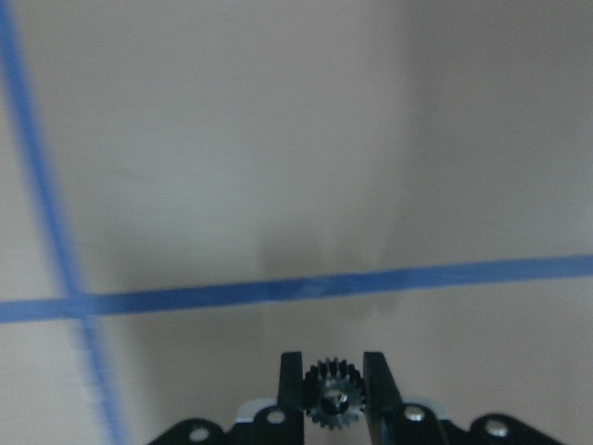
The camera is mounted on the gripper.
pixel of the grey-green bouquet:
Not visible
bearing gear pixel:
336,400
